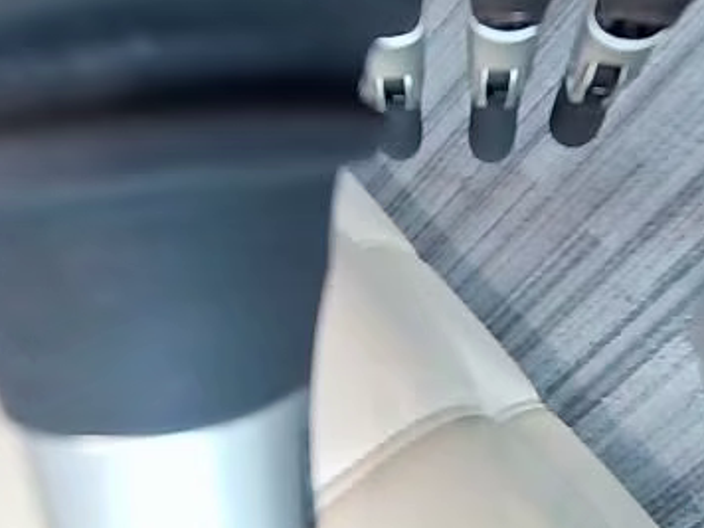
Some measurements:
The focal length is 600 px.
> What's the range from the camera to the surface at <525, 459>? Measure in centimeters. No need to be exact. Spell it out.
thirty-one centimetres
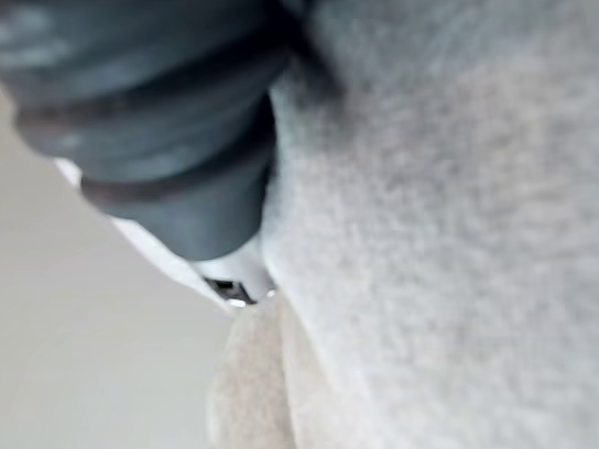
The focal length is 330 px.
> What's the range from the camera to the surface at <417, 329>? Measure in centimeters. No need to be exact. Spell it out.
six centimetres
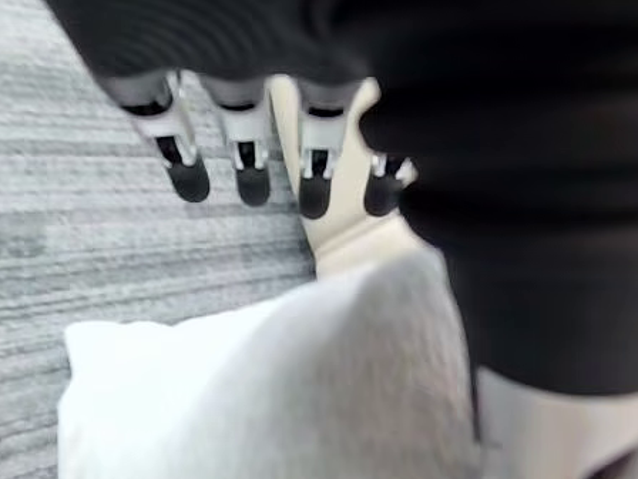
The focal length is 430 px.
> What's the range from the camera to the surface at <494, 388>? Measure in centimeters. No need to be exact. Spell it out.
six centimetres
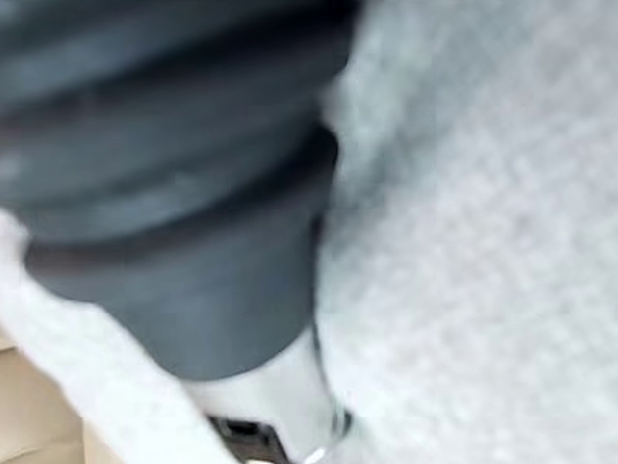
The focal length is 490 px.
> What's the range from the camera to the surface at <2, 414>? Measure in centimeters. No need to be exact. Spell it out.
seventy-eight centimetres
